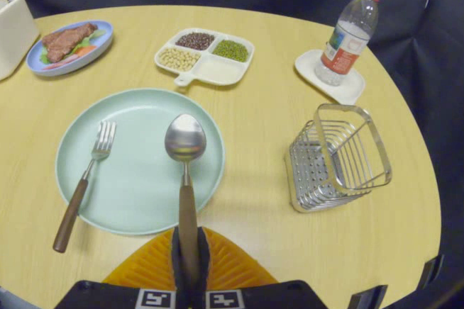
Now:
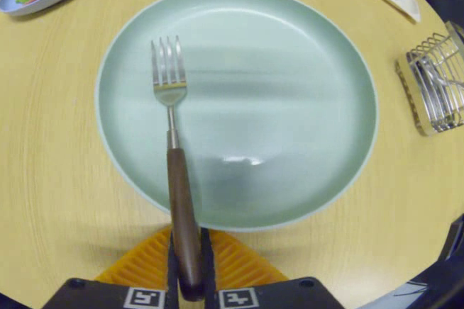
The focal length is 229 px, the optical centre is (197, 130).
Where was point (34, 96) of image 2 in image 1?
[32, 133]
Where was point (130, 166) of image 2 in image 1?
[62, 183]
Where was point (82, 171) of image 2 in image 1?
[43, 183]
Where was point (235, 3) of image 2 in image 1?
[156, 103]
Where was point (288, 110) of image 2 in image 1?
[158, 176]
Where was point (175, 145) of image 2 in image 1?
[84, 178]
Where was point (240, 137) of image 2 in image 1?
[124, 185]
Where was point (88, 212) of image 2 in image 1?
[37, 205]
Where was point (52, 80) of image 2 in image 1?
[45, 128]
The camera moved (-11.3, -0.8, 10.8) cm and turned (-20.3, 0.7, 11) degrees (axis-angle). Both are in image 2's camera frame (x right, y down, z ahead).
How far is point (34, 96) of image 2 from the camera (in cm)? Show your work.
In image 1: (32, 133)
Lens distortion: too large to triangulate
Depth ≈ 17.6 cm
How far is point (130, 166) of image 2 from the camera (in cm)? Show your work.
In image 1: (62, 183)
Lens distortion: too large to triangulate
Depth ≈ 13.6 cm
